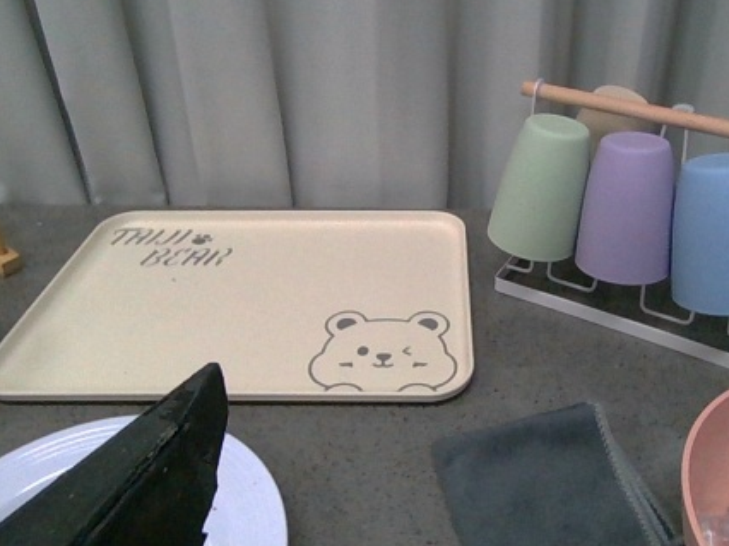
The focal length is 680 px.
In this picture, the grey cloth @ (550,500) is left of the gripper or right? Right
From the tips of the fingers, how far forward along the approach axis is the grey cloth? 8.1 inches
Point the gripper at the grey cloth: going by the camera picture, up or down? Down
